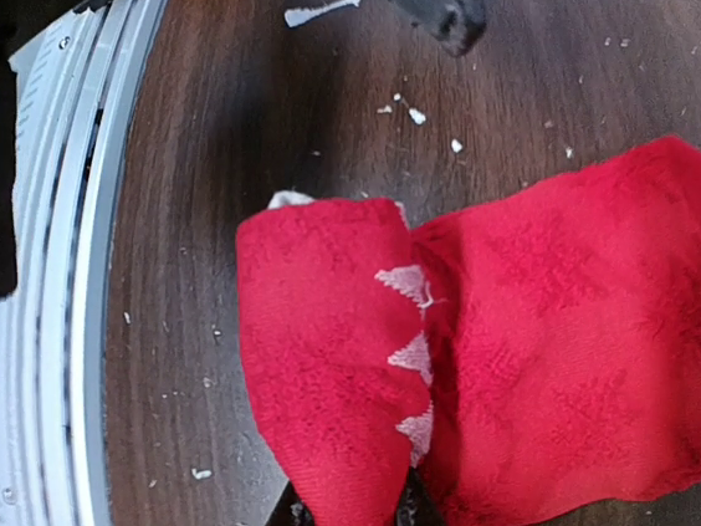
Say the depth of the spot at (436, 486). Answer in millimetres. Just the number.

88

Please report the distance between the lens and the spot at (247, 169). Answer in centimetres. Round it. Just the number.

14

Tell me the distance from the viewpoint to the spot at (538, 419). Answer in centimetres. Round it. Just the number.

8

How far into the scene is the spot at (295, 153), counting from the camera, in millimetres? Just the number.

130

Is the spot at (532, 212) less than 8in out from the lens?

Yes

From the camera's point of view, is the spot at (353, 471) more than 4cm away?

Yes

